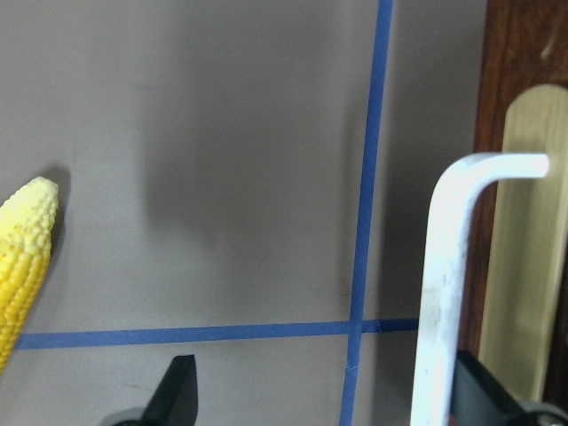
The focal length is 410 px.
As seen in the picture, which way should the gripper move horizontally to close the gap between itself and the white handle seen at (458, 188)?
a) right
b) left
Answer: a) right
Horizontally speaking, would a leftward step take the gripper toward the corn seen at (28, 213)?
a) Yes
b) No
Answer: a) Yes
Seen from the camera, does the white handle seen at (458, 188) appear farther or closer than the corn seen at (28, 213)?
a) closer
b) farther
Answer: a) closer
